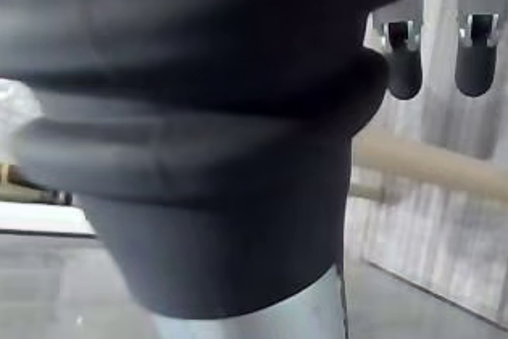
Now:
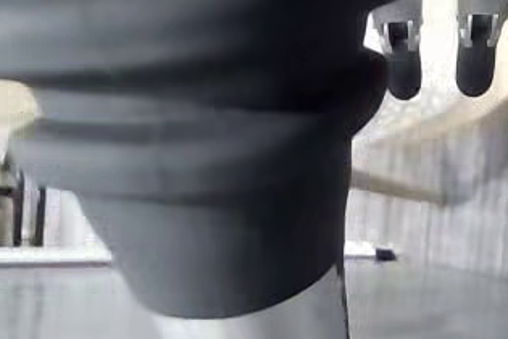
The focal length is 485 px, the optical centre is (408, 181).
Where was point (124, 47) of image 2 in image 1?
on the gripper
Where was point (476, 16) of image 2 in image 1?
on the gripper
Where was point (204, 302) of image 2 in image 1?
on the gripper
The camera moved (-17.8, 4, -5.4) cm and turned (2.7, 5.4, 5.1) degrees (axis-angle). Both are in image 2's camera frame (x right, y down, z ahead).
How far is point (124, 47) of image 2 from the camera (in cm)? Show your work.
In image 1: it moves with the camera, so can't triangulate
Depth by eye ≈ 4.4 cm
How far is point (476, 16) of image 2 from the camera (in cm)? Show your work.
In image 1: it moves with the camera, so can't triangulate
Depth by eye ≈ 16.0 cm
